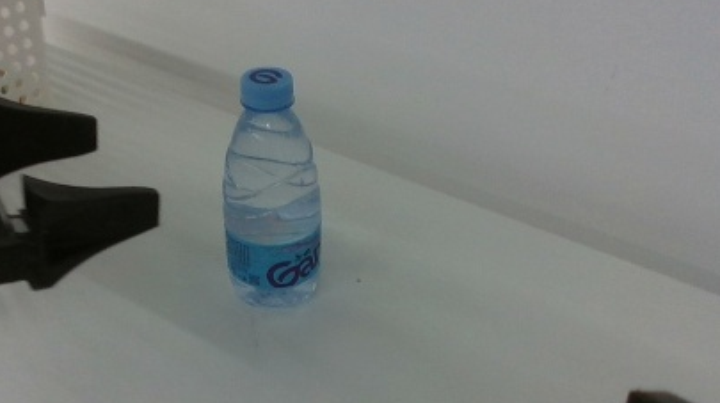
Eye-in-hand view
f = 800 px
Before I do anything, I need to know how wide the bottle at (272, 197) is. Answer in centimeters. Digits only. 6.1
